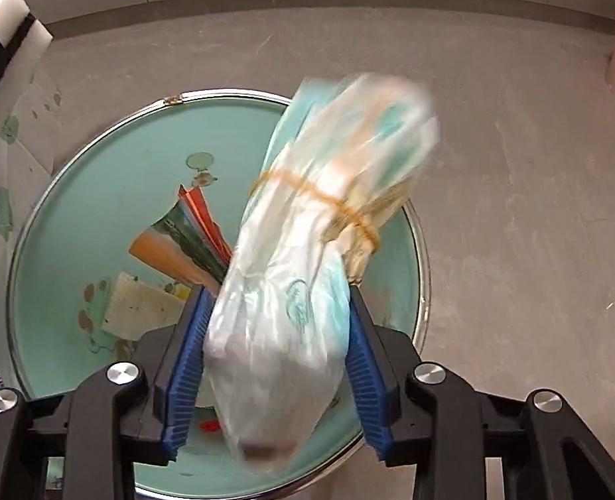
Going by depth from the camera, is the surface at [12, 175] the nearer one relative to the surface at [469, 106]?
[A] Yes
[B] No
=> [A] Yes
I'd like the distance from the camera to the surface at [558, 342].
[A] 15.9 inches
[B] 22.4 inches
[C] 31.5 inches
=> [B] 22.4 inches
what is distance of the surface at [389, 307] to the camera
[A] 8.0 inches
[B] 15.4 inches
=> [A] 8.0 inches
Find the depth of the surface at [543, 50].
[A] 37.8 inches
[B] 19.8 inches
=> [A] 37.8 inches
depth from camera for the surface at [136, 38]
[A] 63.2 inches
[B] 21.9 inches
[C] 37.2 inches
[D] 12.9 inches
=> [C] 37.2 inches
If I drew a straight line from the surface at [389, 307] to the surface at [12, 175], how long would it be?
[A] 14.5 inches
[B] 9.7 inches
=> [A] 14.5 inches
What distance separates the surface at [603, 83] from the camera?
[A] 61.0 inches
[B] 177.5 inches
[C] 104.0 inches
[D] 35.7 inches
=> [D] 35.7 inches
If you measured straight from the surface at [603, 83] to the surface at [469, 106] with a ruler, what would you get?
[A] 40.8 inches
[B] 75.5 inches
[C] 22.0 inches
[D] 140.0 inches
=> [C] 22.0 inches
